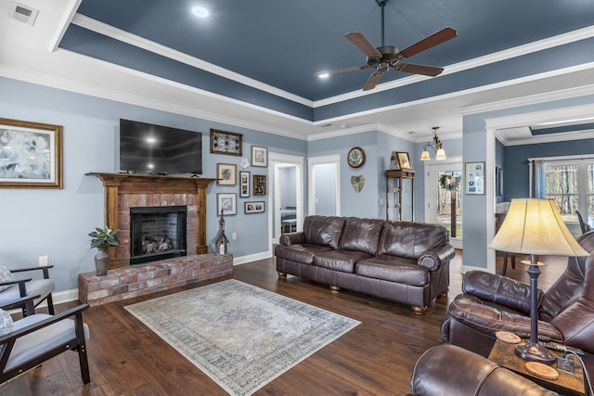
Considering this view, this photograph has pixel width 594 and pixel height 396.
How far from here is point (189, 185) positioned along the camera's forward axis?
4762 millimetres

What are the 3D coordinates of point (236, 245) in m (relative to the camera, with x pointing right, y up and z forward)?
(-1.14, -0.89, 5.55)

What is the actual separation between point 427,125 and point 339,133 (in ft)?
5.94

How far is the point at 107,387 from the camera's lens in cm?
203

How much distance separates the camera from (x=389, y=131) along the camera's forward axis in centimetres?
642

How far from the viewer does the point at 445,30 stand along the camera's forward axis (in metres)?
2.29

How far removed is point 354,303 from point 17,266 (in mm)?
3894

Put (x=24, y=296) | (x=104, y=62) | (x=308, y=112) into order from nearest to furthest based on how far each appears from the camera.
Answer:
(x=24, y=296), (x=104, y=62), (x=308, y=112)

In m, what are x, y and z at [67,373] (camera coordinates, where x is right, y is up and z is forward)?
(-1.70, -1.30, 2.19)

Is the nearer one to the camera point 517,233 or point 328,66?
point 517,233

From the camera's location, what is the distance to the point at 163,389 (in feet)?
6.59

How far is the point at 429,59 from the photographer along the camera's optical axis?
13.3ft

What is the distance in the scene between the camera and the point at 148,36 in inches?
136

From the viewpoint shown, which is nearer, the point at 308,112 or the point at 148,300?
the point at 148,300

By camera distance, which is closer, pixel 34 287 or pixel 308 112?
pixel 34 287

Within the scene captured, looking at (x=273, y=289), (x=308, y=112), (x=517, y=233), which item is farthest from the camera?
(x=308, y=112)

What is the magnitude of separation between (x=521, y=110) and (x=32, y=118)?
640 cm

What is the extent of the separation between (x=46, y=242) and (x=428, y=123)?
6.44m

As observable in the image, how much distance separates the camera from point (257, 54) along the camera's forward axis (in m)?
3.88

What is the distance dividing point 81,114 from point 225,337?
10.9 ft

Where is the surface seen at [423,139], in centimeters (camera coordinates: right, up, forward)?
(321, 148, 752)

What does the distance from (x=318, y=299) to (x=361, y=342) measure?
1.11 m

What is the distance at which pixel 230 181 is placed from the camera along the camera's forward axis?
214 inches
